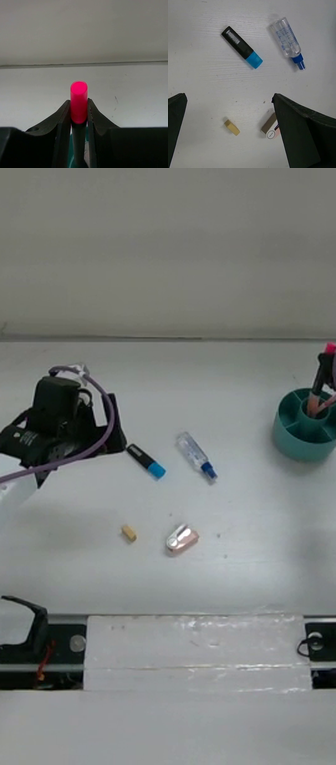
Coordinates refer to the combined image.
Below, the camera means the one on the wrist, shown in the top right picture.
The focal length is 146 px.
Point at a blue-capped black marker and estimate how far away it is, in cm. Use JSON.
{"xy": [241, 47], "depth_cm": 30.2}
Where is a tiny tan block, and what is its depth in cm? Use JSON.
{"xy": [231, 127], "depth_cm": 31.2}
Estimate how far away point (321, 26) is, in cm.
37.1
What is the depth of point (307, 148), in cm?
8.2
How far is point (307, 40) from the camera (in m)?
0.36
